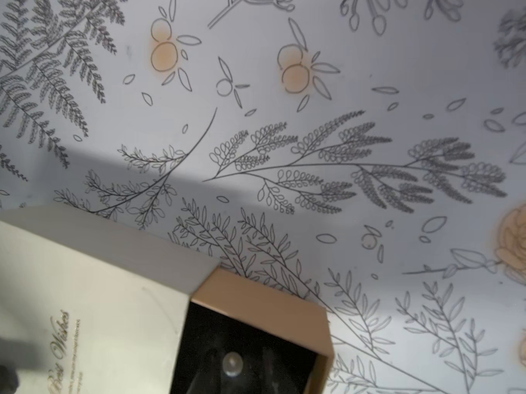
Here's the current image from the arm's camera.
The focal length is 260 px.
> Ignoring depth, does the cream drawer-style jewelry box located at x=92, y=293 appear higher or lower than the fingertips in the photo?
higher
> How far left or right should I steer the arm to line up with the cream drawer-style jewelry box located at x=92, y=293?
5.6 centimetres to the left
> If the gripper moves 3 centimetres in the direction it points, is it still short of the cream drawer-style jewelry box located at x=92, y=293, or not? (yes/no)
no
